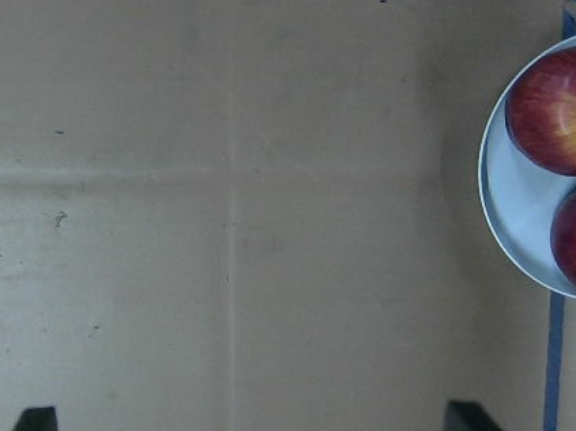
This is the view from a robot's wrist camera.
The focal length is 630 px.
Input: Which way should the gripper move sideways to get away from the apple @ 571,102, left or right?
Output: left
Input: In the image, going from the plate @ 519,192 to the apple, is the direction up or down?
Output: up
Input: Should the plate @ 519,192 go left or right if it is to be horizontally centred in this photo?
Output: left
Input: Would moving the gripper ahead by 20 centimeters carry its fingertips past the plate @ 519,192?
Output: nope
